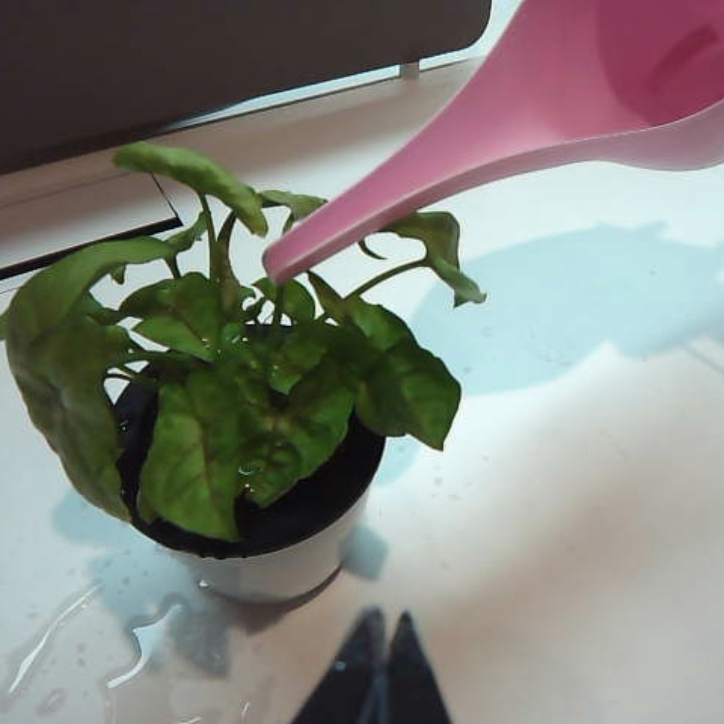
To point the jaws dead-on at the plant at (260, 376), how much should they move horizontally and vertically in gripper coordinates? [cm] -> left 6.7 cm / down 5.1 cm
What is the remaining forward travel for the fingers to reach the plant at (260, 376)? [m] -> approximately 0.160 m
